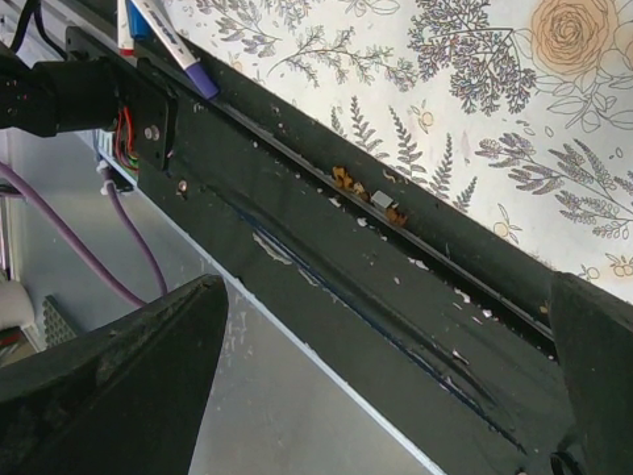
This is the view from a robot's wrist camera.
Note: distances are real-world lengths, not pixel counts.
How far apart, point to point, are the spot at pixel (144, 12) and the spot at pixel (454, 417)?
0.389m
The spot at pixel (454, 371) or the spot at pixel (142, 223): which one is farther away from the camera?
the spot at pixel (142, 223)
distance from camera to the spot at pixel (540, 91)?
0.256m
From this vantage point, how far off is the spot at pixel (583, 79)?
0.240m
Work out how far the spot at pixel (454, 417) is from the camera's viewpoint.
0.340m
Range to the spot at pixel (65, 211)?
0.743m
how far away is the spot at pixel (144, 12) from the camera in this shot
0.472m
